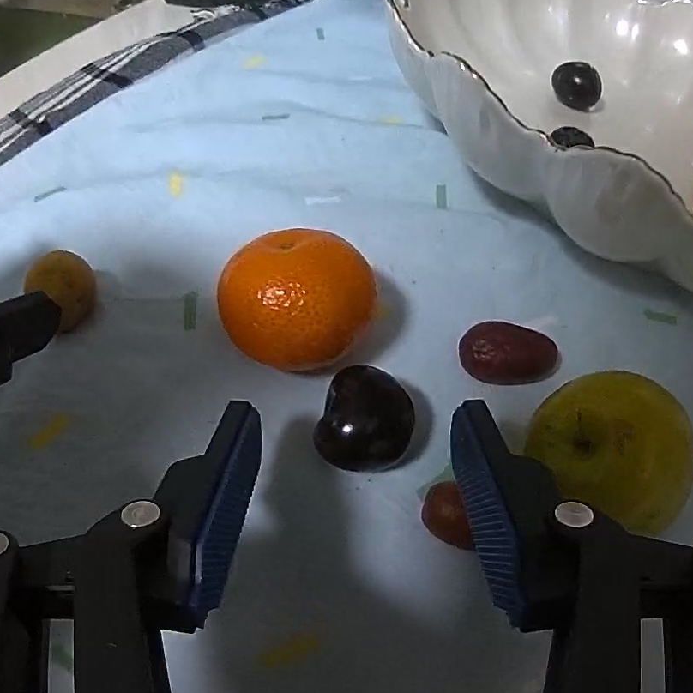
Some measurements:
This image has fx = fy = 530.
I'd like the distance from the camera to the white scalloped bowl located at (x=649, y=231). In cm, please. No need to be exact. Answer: roughly 14cm
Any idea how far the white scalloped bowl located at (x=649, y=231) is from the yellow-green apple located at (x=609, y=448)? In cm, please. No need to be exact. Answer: roughly 7cm
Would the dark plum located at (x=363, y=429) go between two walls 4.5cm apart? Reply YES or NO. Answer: YES
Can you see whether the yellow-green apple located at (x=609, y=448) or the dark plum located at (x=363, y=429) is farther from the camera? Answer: the dark plum
